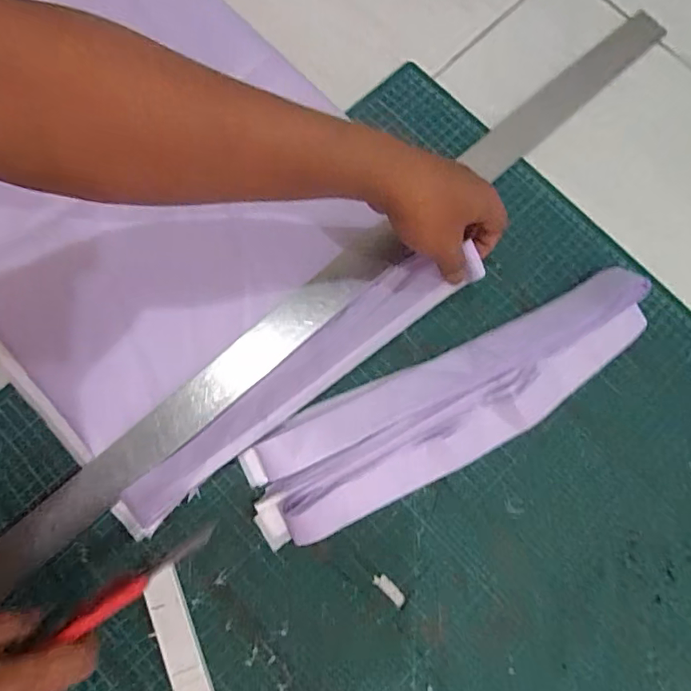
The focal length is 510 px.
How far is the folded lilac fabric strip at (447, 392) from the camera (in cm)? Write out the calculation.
Endpoints: (255, 503), (641, 301)
Real size ≈ 36.9 cm
Apparent size = √((641 - 255)² + (503 - 301)²) = 436 px
Distance = focal length · real size / apparent size = 510 · 36.9 / 436 = 43.2 cm
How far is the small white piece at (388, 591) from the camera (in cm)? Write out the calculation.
Endpoints: (374, 575), (404, 605)
Real size ≈ 3.4 cm
Apparent size = √((404 - 374)² + (605 - 575)²) = 42 px
Distance = focal length · real size / apparent size = 510 · 3.4 / 42 = 41.3 cm
